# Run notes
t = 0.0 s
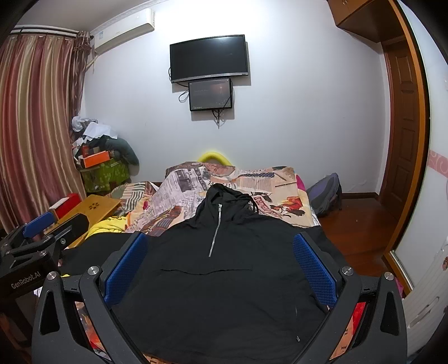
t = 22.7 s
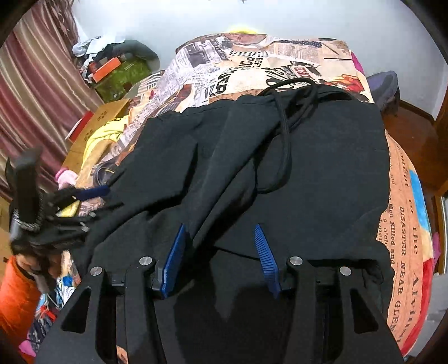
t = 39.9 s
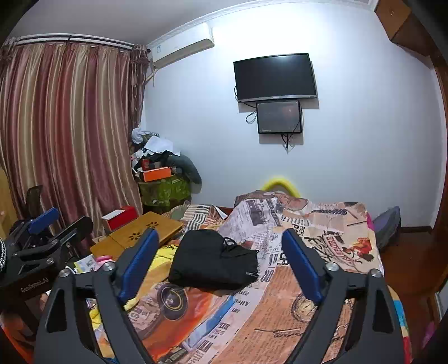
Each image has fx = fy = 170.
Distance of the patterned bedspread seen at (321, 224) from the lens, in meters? 0.7 m
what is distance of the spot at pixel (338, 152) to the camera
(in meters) 1.2 m
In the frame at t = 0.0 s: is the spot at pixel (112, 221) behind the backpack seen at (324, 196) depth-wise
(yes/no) no
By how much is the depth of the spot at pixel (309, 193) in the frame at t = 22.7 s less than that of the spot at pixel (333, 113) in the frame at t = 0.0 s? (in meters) 1.2 m
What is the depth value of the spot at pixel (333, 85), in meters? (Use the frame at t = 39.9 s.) 1.1 m
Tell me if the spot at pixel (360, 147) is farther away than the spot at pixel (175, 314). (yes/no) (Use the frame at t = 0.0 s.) yes
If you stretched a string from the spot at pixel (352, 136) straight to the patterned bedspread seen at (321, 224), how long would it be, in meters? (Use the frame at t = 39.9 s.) 1.0 m
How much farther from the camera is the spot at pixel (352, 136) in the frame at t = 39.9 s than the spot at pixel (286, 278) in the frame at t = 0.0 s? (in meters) 0.8 m
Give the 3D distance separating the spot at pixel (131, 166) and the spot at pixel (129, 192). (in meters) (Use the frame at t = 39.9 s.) 0.3 m
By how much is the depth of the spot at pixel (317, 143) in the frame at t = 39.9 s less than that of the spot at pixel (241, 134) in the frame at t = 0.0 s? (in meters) 0.3 m
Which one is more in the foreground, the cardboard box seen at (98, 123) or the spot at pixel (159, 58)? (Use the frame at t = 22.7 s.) the cardboard box seen at (98, 123)
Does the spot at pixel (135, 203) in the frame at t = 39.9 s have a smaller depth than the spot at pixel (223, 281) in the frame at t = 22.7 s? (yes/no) no
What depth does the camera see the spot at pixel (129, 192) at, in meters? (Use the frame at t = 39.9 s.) 1.7 m
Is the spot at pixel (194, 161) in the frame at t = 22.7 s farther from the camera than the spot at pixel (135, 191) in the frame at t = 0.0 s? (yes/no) no
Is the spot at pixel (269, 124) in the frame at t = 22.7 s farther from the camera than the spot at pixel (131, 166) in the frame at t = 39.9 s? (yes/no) no
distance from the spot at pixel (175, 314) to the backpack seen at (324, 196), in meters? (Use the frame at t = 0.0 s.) 1.5 m
